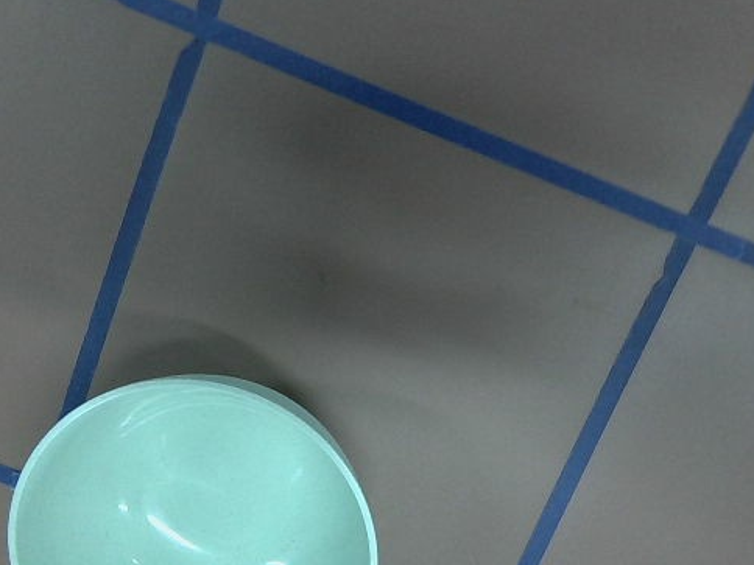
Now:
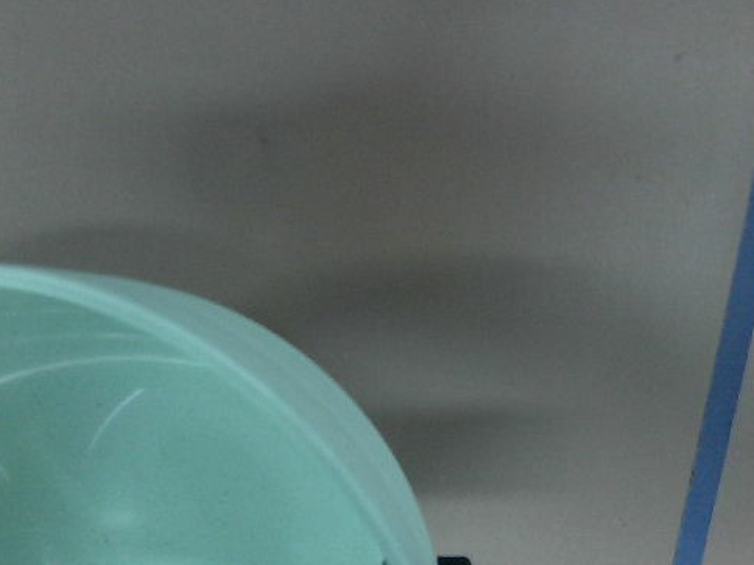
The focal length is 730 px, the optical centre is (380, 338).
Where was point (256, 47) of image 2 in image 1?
[312, 245]
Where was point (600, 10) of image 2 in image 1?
[496, 284]
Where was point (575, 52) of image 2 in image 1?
[477, 300]
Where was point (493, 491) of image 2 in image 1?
hidden
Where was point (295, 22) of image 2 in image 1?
[336, 240]
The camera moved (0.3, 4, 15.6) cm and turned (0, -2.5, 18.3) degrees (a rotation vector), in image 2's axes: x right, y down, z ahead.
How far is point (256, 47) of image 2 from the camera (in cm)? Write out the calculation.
Match in image 1: (312, 245)
Lens distortion: small
Without the rotation = (312, 245) rotated by (0, 2.5, -18.3) degrees = (318, 266)
Parallax in y = 266 - 47 = 219 px
Pixels from centre = 266 - 338 = -72 px
Depth = (focal length * move down - pixels from centre * move ahead) / parallax = (730 * 4 - (-72) * 15.6) / 219 = (2920 - (-1123.2)) / 219 = 4043.2 / 219 = 18.5 cm
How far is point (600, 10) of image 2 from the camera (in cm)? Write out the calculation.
Match in image 1: (496, 284)
Lens distortion: small
Without the rotation = (496, 284) rotated by (0, 2.5, -18.3) degrees = (505, 245)
Parallax in y = 245 - 10 = 235 px
Pixels from centre = 245 - 338 = -93 px
Depth = (focal length * move down - pixels from centre * move ahead) / parallax = (730 * 4 - (-93) * 15.6) / 235 = (2920 - (-1450.8)) / 235 = 4370.8 / 235 = 18.6 cm
